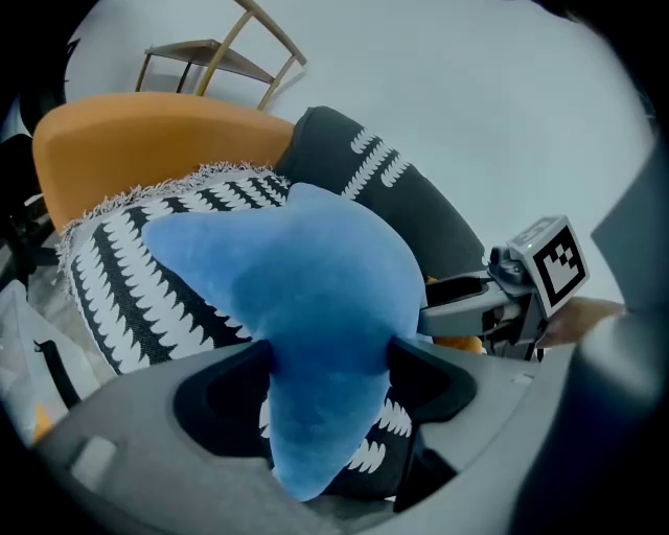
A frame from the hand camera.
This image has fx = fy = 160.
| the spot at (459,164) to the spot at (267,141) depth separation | 0.052 metres |
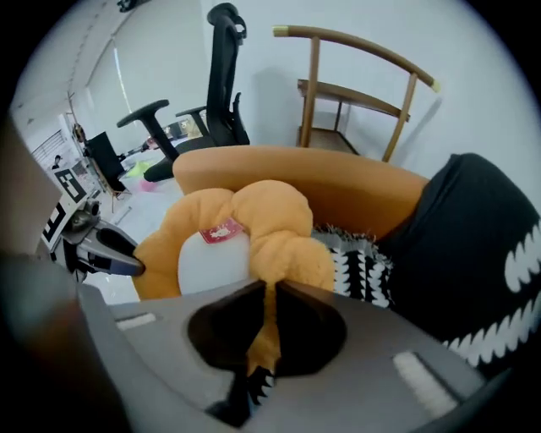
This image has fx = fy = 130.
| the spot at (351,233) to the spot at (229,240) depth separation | 0.095 metres |
